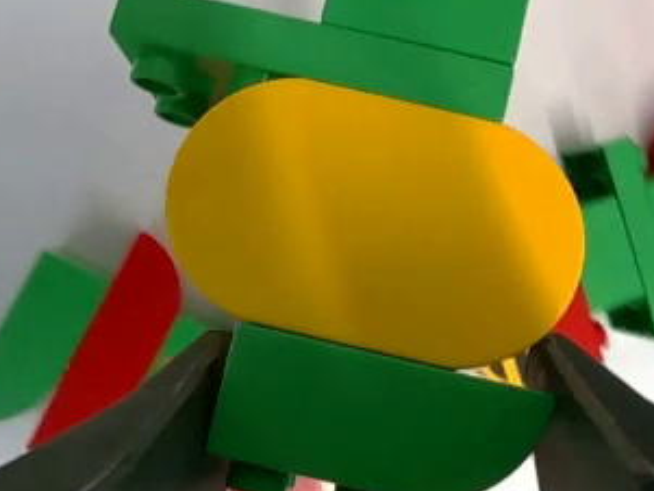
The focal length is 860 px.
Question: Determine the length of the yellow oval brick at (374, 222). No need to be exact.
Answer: 61 millimeters

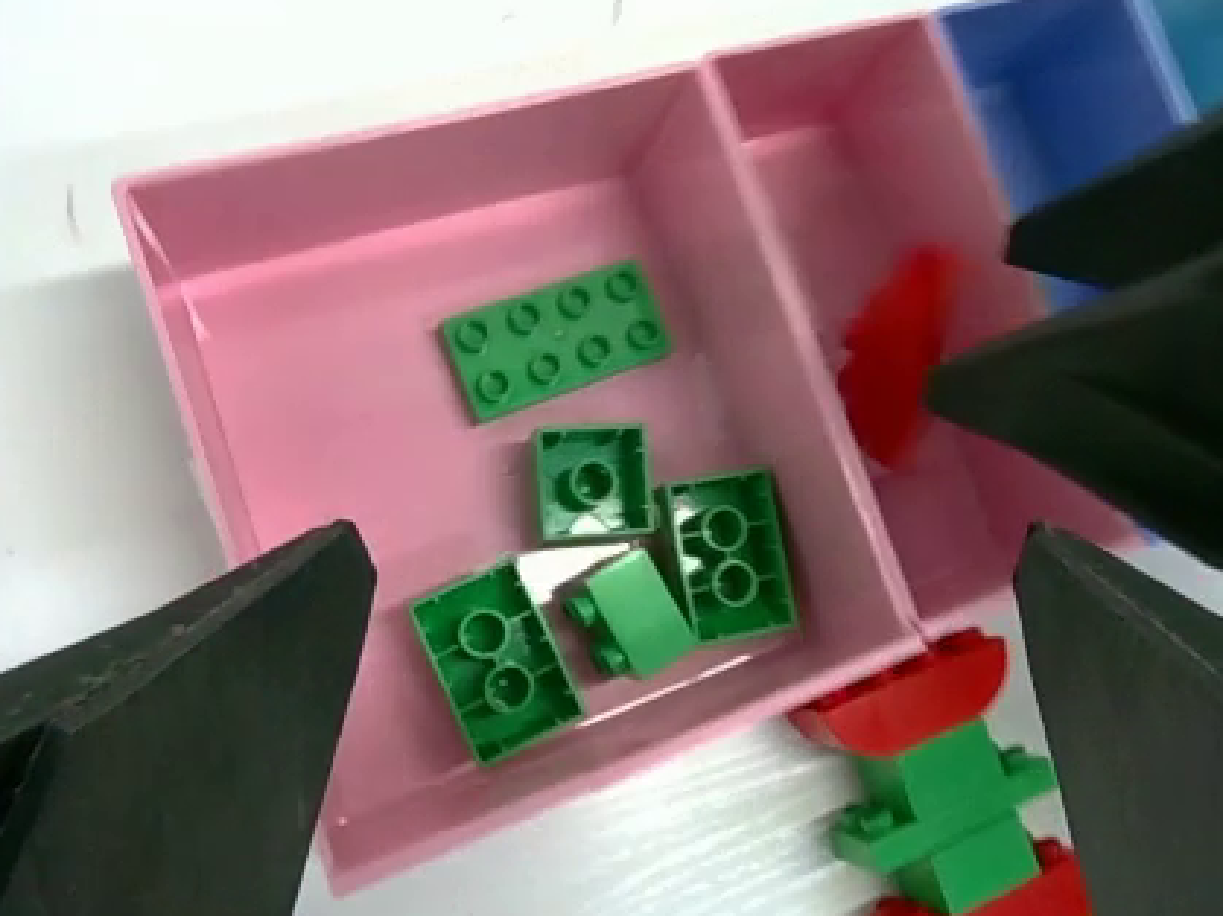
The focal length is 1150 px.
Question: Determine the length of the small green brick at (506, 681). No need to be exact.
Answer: 48 millimeters

